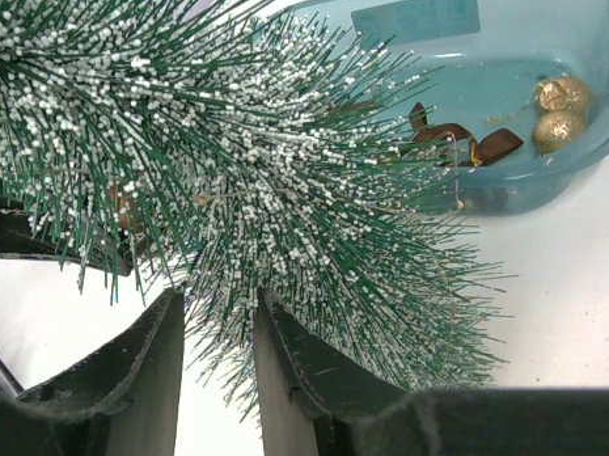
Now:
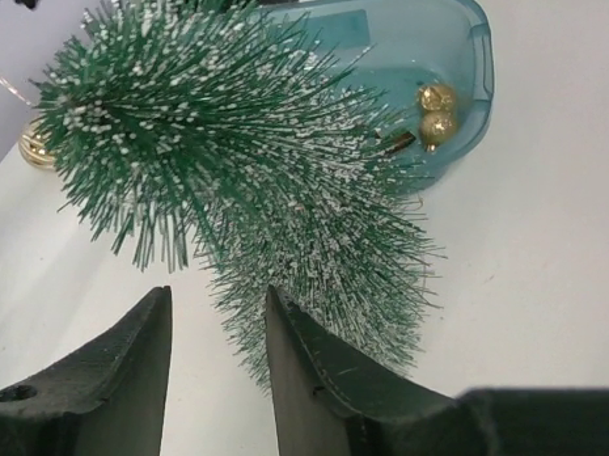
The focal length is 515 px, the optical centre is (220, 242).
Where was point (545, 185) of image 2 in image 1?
out of view
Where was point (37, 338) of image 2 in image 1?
[77, 340]
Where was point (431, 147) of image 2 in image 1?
[546, 155]
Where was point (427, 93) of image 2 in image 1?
[548, 89]
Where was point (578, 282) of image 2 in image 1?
out of view
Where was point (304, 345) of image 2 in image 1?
on the gripper
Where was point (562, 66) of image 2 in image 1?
out of view
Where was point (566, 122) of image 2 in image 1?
out of view
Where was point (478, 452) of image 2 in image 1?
on the gripper
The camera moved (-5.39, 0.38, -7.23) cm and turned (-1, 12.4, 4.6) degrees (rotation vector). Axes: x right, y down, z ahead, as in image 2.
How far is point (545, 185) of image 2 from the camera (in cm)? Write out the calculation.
Match in image 1: out of view, so can't triangulate
Estimated depth ≈ 47.9 cm
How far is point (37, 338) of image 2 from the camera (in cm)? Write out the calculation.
Match in image 1: (77, 340)
Lens distortion: small
Corrected for the turn = (77, 340) rotated by (1, -12.4, -4.6) degrees = (-43, 356)
Parallax in x = -43 − 37 = -80 px
Pixels from centre = -43 − 220 = -263 px
Depth = (focal length × move right − pixels from centre × move ahead) / parallax = (515 × (-5.39) − (-263) × (-7.23)) / (-80) = (-2775.85 − 1901.49) / (-80) = -4677.34 / (-80) = 58.5 cm
